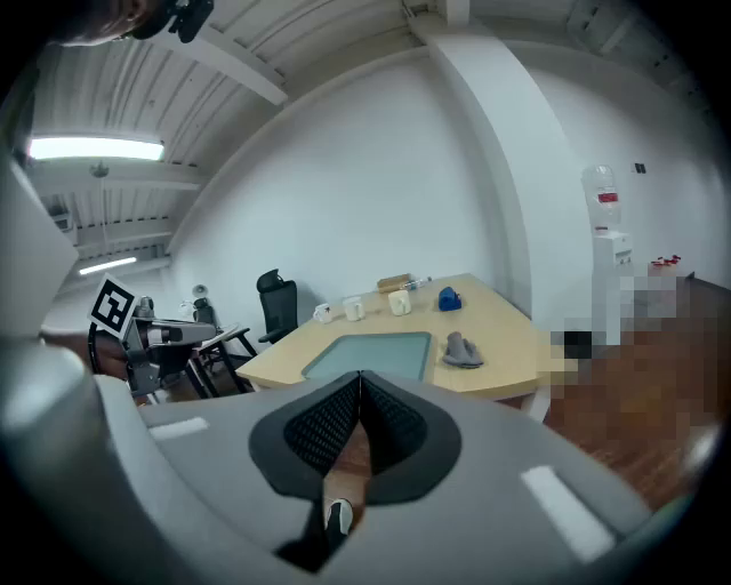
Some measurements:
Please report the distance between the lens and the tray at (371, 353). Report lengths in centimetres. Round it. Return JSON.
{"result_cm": 49}

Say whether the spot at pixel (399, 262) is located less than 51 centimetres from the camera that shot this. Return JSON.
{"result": false}

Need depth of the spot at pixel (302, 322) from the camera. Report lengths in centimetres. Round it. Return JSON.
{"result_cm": 169}

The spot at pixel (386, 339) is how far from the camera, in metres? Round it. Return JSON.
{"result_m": 0.54}

